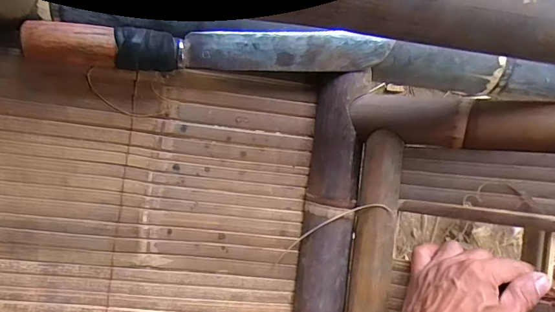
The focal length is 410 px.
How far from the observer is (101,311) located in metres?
0.39

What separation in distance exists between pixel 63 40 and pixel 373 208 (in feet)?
1.06

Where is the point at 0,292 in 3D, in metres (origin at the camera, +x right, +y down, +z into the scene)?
(-0.255, 0.125, 0.374)

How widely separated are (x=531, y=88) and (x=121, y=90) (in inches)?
17.24

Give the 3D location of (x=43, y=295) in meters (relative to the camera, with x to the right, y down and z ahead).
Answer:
(-0.219, 0.131, 0.382)

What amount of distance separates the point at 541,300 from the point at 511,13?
24.1 cm

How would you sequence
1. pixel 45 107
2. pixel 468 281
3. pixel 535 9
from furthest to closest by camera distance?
pixel 45 107 > pixel 468 281 > pixel 535 9

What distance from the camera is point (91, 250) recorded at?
39.0 centimetres

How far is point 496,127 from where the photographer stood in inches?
14.24

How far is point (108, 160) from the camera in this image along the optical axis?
15.56 inches

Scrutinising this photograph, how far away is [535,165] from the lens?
1.166ft

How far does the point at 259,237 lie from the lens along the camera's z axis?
0.41 m

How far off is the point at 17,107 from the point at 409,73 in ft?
1.30

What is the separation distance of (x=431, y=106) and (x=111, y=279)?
0.35 meters

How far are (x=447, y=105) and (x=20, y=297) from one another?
434 mm

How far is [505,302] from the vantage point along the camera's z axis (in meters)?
0.33

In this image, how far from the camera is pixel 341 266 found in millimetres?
414

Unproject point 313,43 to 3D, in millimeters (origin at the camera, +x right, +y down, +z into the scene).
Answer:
(36, -112, 405)

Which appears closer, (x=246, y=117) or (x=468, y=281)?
(x=468, y=281)

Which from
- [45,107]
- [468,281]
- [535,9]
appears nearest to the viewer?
[535,9]

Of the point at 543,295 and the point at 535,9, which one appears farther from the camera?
the point at 543,295

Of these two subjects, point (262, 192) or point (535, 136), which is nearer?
point (535, 136)

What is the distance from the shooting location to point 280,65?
0.40m
